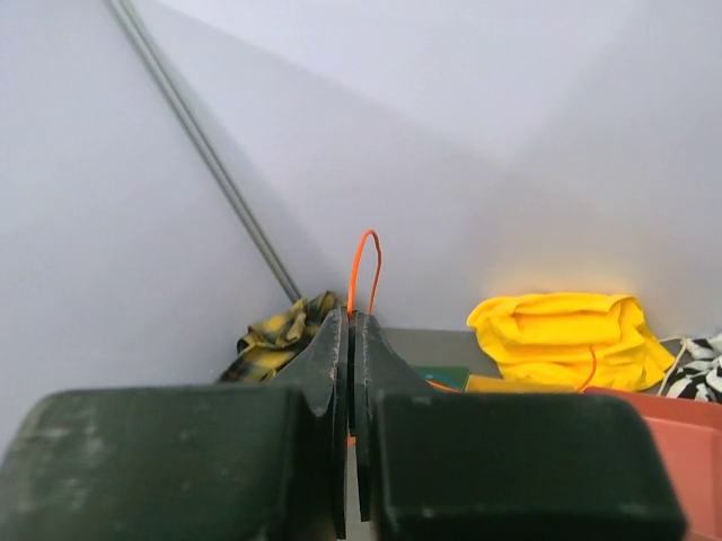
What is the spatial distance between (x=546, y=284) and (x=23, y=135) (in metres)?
0.947

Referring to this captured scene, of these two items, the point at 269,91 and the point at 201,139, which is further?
the point at 201,139

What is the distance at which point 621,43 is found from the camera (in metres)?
0.548

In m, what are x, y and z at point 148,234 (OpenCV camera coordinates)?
(-0.435, -0.071, 0.891)

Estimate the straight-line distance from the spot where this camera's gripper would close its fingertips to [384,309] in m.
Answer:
0.953

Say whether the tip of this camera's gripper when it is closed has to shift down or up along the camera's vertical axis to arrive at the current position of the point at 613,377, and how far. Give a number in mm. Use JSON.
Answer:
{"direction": "down", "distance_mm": 160}

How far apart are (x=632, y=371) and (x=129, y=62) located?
42.85 inches

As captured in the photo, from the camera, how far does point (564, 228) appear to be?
2.433 feet

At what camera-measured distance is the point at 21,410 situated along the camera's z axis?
708 millimetres

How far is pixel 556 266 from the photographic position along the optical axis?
0.798m

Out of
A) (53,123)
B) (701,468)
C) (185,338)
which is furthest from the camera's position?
(185,338)

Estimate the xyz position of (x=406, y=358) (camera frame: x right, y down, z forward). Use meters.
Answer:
(0.101, 0.205, 1.017)

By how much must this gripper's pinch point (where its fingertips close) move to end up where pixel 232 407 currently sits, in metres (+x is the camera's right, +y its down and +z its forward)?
(-0.007, -0.007, -0.116)

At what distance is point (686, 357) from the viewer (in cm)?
73.7

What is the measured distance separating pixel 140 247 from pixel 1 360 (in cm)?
29.4

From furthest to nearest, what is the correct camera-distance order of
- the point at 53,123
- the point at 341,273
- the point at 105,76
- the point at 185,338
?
the point at 341,273 → the point at 185,338 → the point at 105,76 → the point at 53,123

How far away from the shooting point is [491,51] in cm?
62.1

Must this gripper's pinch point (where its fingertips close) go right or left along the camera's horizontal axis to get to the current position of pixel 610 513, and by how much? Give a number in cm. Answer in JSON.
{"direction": "right", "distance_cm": 1.9}

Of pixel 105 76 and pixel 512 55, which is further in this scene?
pixel 105 76

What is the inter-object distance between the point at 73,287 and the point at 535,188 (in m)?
0.814

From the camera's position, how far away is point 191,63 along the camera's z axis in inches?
34.27

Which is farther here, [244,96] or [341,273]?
[341,273]

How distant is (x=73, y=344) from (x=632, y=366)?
96.0 cm

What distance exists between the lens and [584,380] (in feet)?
2.412

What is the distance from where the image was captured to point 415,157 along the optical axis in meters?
0.784

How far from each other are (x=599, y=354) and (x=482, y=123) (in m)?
0.427

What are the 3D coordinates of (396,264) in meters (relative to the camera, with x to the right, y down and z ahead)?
(0.075, -0.013, 0.975)
